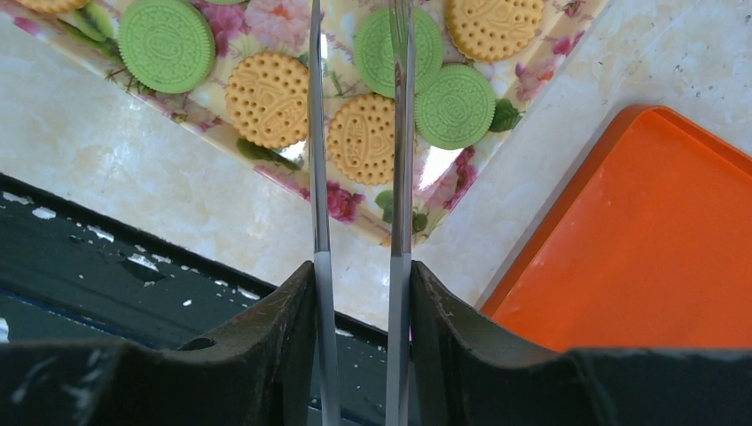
**Question:** Moving the orange box at 628,275 away from the photo's centre by pushing: which side is the pusher on, left or right?
**Answer:** Left

**Question:** With the camera's leftward direction counted as positive, is the sideways correction the gripper needs to line up with the green cookie at 165,39 negative or positive?
**Answer:** Positive

**Question:** Should a person facing the camera turn right to look at the floral tray at 257,26?
**Answer:** Yes

